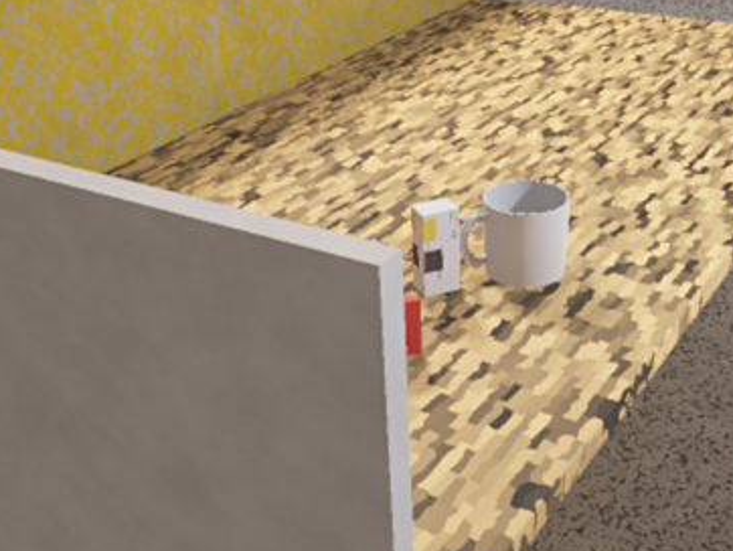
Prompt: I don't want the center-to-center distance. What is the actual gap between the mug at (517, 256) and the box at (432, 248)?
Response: Roughly 0.7 centimetres

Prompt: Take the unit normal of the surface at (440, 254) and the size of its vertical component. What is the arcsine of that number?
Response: Roughly 0 degrees

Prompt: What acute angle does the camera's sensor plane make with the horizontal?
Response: Roughly 62 degrees

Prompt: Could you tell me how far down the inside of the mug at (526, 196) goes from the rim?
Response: Roughly 7.8 centimetres

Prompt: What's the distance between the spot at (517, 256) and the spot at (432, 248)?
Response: Roughly 9.2 centimetres

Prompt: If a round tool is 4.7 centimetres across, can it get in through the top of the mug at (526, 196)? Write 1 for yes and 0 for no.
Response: 1

